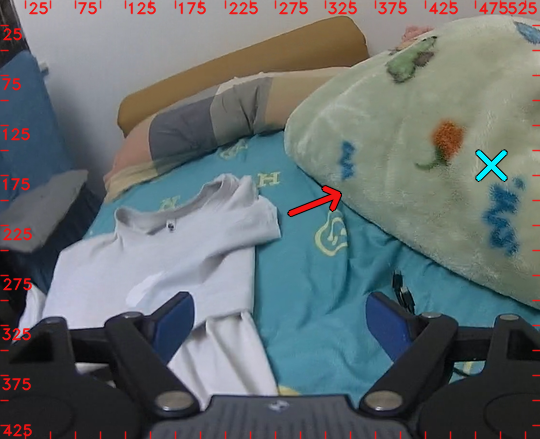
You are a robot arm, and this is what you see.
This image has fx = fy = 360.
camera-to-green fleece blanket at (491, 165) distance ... 26.5 cm.
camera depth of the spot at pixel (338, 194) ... 49.2 cm.
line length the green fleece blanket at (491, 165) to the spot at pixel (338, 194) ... 24.7 cm.
